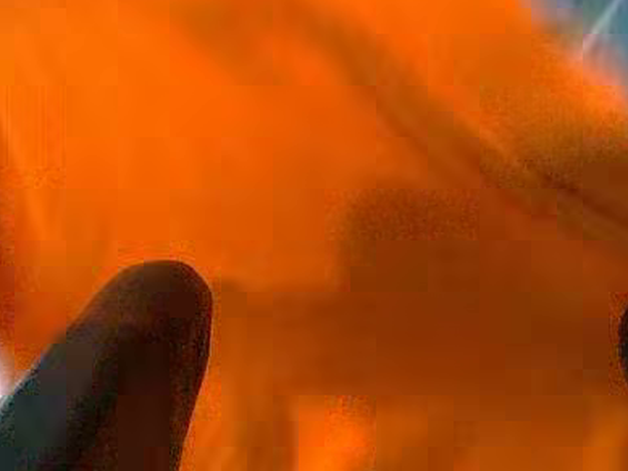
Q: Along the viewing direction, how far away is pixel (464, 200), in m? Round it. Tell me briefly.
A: The range from the camera to pixel (464, 200) is 0.10 m.
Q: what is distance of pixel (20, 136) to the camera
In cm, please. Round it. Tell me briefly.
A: In this image, the depth of pixel (20, 136) is roughly 13 cm.
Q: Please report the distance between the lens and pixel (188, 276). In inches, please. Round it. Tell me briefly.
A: Pixel (188, 276) lies at roughly 4 in from the camera.
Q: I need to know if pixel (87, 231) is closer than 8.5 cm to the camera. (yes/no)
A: No.
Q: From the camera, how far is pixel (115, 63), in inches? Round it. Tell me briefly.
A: The distance between the lens and pixel (115, 63) is 5 in.
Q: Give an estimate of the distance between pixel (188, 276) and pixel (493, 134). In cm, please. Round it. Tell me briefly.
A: The segment joining pixel (188, 276) and pixel (493, 134) has a length of 5 cm.
